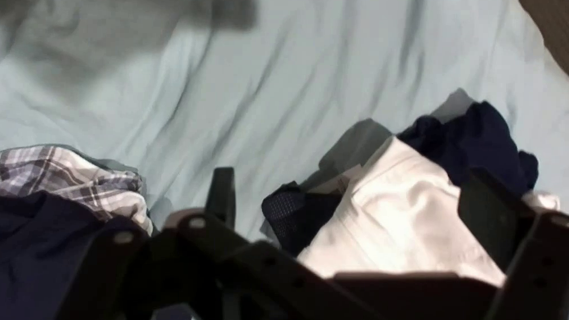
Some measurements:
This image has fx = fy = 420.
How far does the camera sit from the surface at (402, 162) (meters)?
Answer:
About 0.423 meters.
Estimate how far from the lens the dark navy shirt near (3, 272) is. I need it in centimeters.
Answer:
About 36.3 centimeters.
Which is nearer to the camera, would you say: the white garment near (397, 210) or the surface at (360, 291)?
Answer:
The surface at (360, 291).
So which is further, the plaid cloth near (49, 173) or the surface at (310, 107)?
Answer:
The surface at (310, 107).
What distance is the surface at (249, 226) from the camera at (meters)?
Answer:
About 0.508 meters.
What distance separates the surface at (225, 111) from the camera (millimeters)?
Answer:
About 479 millimeters.
